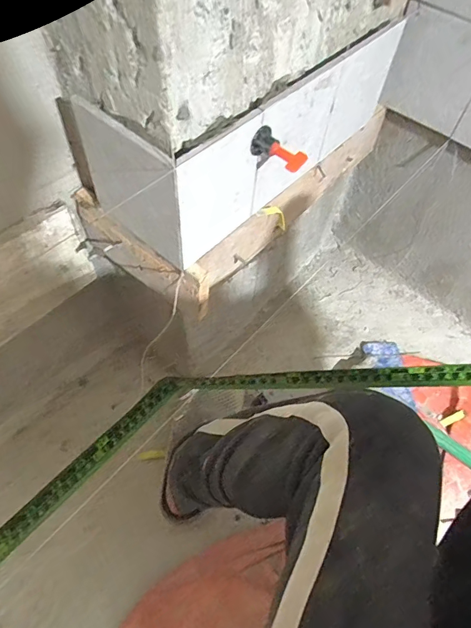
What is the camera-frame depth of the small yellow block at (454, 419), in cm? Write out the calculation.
Edge pixels: (441, 425), (464, 412)
Real span across the line of sight ≈ 5.1 cm
Apparent span = √((464 − 441)² + (425 − 412)²) = 26 px
Focal length ≈ 430 px
Distance from the camera = focal length × real span ÷ apparent span = 430 × 5.1 ÷ 26 = 84.3 cm
